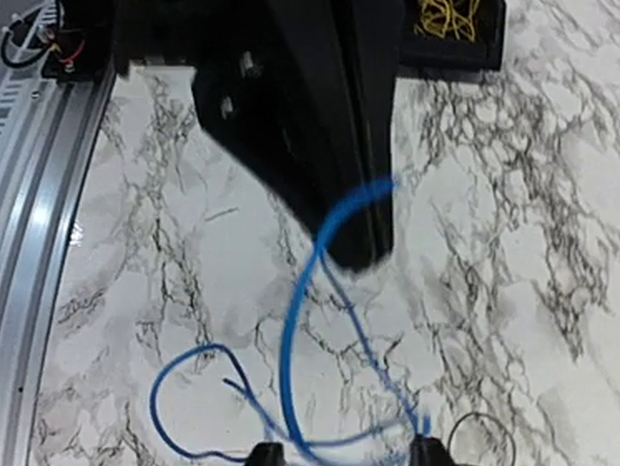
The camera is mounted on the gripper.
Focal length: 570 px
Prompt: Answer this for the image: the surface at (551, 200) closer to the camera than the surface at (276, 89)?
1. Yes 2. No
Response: 2

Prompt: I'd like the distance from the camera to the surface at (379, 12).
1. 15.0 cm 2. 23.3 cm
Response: 1

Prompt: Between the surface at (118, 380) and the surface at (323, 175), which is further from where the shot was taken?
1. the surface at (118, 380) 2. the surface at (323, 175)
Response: 1

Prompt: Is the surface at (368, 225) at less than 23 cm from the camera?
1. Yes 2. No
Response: 1

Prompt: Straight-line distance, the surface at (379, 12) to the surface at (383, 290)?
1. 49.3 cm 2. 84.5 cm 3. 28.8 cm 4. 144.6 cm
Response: 3

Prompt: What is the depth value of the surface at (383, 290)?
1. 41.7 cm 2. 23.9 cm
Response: 1

